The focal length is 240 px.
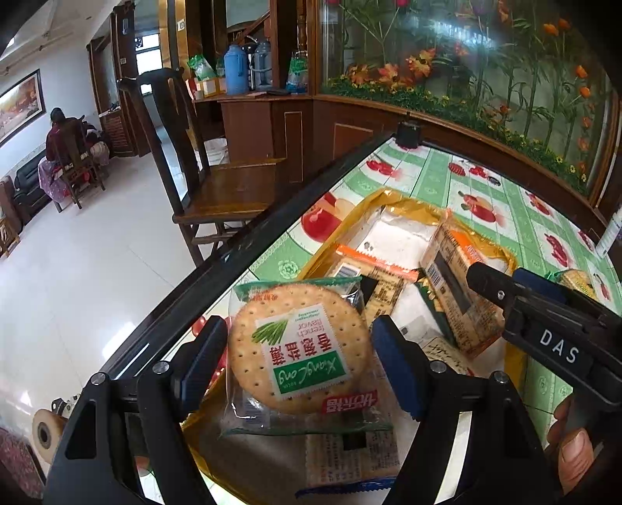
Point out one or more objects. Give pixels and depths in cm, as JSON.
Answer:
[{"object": "wooden chair", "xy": [217, 186], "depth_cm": 89.3}, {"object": "round cracker pack", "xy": [297, 345], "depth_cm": 11.0}]

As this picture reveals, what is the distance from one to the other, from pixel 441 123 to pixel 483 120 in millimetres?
255

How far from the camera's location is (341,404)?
0.093 meters

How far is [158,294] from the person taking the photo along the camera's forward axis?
42.77 inches

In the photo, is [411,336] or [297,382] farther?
[411,336]

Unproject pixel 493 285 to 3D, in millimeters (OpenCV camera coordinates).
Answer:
(109, 17, 101)

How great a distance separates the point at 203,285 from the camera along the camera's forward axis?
0.202m

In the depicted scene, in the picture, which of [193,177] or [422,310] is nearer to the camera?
[422,310]

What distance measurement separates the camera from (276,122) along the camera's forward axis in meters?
1.217

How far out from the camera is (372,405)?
0.305 feet

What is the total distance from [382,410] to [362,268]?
104 millimetres

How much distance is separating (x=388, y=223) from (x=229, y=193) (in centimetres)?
71.2

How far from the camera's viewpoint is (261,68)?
3.752 feet

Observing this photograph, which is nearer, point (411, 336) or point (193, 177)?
point (411, 336)

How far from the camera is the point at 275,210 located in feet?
0.931

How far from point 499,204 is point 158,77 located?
1.006 metres

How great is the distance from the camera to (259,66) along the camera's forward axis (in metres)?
1.135

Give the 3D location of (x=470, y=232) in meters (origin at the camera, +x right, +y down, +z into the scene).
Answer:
(0.189, -0.025, 0.214)
